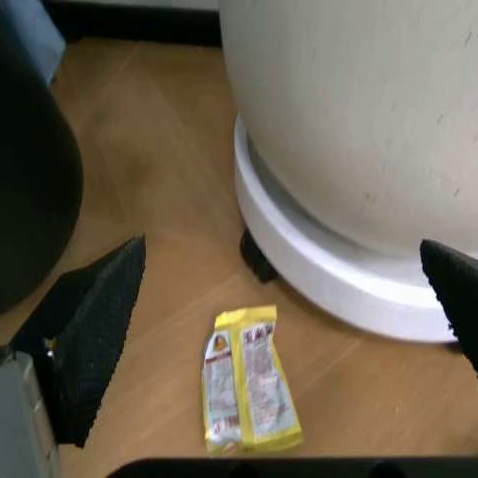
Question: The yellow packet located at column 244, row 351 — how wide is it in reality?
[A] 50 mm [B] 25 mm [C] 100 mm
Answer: [C] 100 mm

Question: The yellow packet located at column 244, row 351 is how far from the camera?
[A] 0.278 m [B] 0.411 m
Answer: [B] 0.411 m

